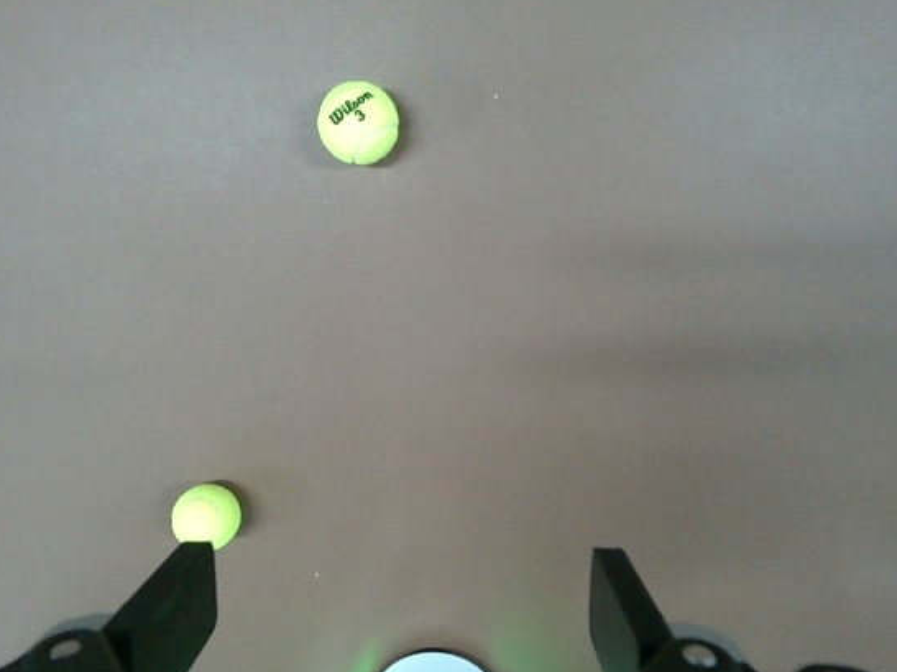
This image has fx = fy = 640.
Give your best guess for how wide the ball located at (357, 114) is. Report lengths in mm.
Answer: 68
From this vantage point, how far off is the ball located at (357, 114) (mm)?
Answer: 520
